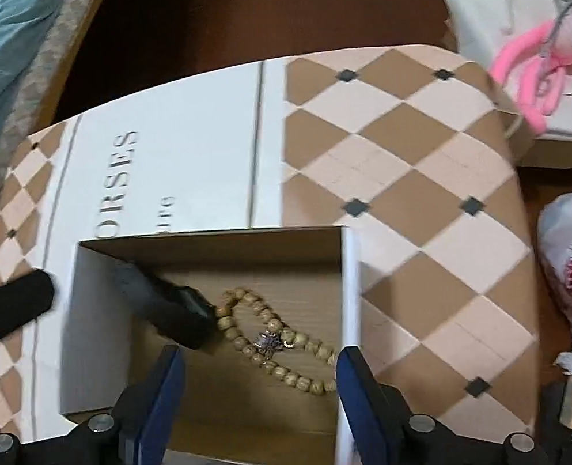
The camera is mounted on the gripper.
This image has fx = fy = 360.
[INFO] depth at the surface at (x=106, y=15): 123.6 centimeters
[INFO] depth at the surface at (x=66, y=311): 19.3 centimeters
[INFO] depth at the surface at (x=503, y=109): 29.1 centimeters
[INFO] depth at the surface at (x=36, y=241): 31.7 centimeters
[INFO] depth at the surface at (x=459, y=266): 21.4 centimeters
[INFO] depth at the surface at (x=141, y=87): 99.6 centimeters
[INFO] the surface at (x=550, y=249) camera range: 51.0 centimeters
